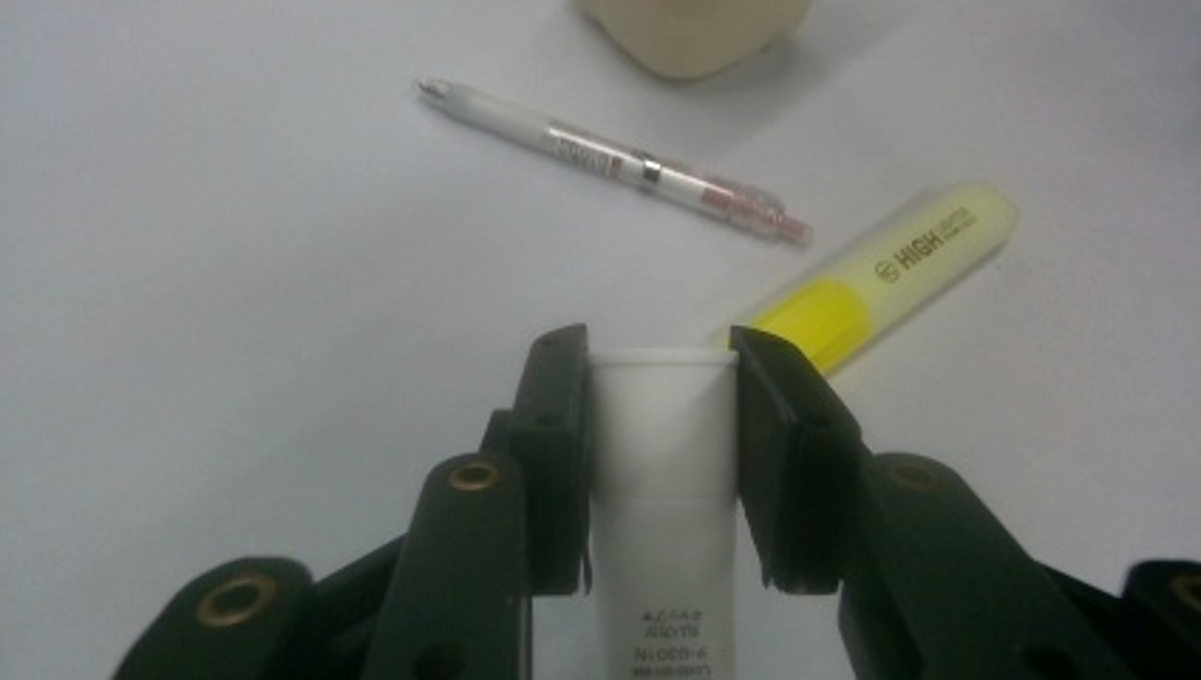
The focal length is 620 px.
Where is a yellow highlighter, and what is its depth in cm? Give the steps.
Pixel: (876, 281)
Opposite edges: (864, 241), (914, 310)
Apparent size = √((914 - 864)² + (310 - 241)²) = 85 px
Actual size ≈ 2.7 cm
Depth = focal length · actual size / apparent size = 620 · 2.7 / 85 = 19.7 cm
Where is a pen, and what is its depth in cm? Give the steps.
Pixel: (740, 205)
Opposite edges: (417, 84), (807, 230)
Apparent size = √((807 - 417)² + (230 - 84)²) = 416 px
Actual size ≈ 14.6 cm
Depth = focal length · actual size / apparent size = 620 · 14.6 / 416 = 21.8 cm
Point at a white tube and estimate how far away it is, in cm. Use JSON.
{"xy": [664, 432], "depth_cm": 8.9}
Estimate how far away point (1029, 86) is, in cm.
26.3
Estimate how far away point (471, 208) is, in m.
0.20
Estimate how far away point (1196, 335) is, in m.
0.21
